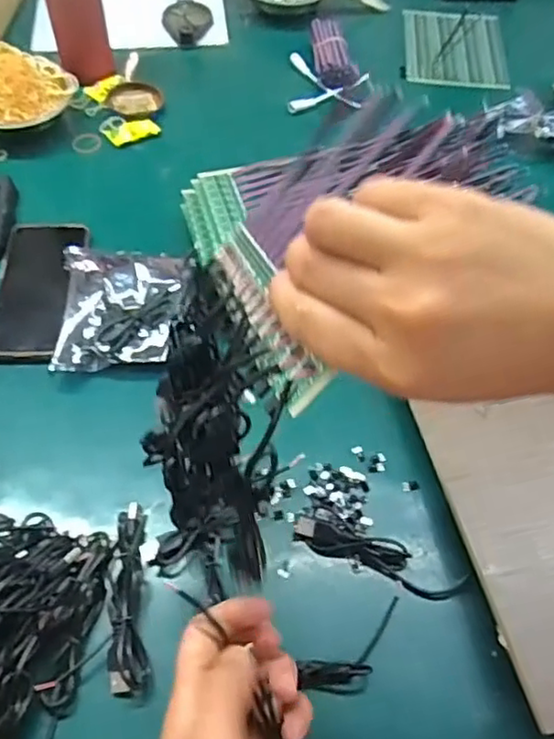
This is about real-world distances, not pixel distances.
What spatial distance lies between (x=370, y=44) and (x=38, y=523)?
72.6 centimetres

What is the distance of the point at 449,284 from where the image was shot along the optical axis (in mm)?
207

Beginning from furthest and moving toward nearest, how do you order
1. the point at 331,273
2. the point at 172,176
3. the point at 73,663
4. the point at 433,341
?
the point at 172,176 > the point at 73,663 > the point at 331,273 > the point at 433,341

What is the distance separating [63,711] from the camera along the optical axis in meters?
0.38

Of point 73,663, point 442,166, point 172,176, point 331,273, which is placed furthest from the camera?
point 172,176

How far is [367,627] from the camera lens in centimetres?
41.8

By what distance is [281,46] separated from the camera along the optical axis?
33.58 inches

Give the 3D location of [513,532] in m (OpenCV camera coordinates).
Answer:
(0.158, 0.110, 0.432)

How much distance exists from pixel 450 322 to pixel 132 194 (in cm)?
53.6

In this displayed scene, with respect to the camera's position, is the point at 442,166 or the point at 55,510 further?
the point at 442,166

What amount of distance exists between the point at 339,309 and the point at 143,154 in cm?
55.3

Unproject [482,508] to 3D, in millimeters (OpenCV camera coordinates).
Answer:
(141, 96, 444)

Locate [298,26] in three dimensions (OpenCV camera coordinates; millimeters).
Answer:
(28, -459, 877)

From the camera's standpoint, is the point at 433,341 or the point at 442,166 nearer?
the point at 433,341

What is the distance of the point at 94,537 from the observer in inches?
17.64

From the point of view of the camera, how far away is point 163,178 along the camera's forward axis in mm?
696

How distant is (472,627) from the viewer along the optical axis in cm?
42.8

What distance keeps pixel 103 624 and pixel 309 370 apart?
0.896 ft

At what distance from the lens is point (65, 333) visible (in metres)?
0.53

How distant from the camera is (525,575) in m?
0.42

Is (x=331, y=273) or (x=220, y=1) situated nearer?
(x=331, y=273)

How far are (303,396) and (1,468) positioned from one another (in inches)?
13.31

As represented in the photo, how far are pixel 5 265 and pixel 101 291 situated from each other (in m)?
0.12
